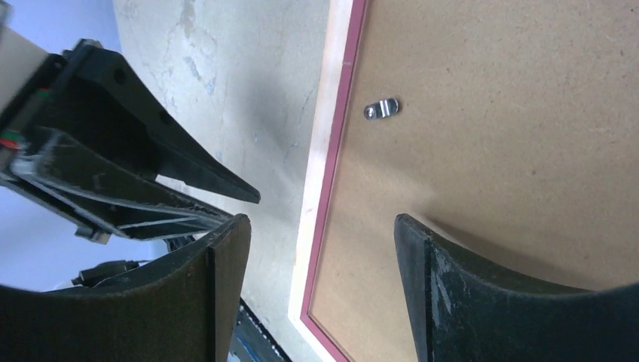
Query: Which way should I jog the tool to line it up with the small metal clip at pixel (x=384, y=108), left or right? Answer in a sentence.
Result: The answer is right.
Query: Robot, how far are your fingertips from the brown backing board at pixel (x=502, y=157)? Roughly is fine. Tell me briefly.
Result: My estimate: 79 mm.
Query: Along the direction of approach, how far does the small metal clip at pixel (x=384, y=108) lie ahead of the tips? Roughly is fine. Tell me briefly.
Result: About 47 mm along the axis.
